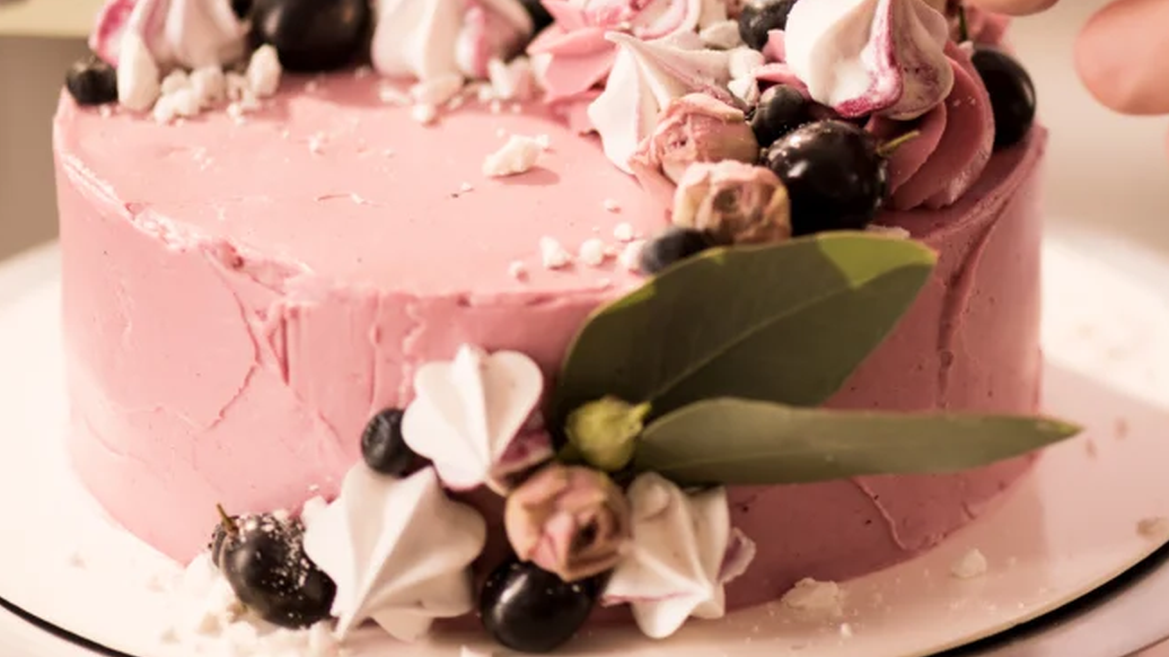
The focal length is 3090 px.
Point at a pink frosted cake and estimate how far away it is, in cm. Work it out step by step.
Location: (541, 239)
Edges: (61, 225), (1033, 246)
Apparent size = √((1033 - 61)² + (246 - 225)²) = 972 px
Actual size ≈ 15.2 cm
Depth = focal length · actual size / apparent size = 3090 · 15.2 / 972 = 48.3 cm
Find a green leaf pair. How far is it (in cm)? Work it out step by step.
Location: (774, 368)
Edges: (571, 347), (1072, 428)
Apparent size = √((1072 - 571)² + (428 - 347)²) = 508 px
Actual size ≈ 7.4 cm
Depth = focal length · actual size / apparent size = 3090 · 7.4 / 508 = 45.0 cm
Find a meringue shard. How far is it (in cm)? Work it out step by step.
Location: (395, 551)
Edges: (309, 512), (473, 593)
Apparent size = √((473 - 309)² + (593 - 512)²) = 183 px
Actual size ≈ 2.7 cm
Depth = focal length · actual size / apparent size = 3090 · 2.7 / 183 = 45.6 cm
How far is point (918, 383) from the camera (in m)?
0.484
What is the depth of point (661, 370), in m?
0.457
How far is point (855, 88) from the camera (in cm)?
47.9
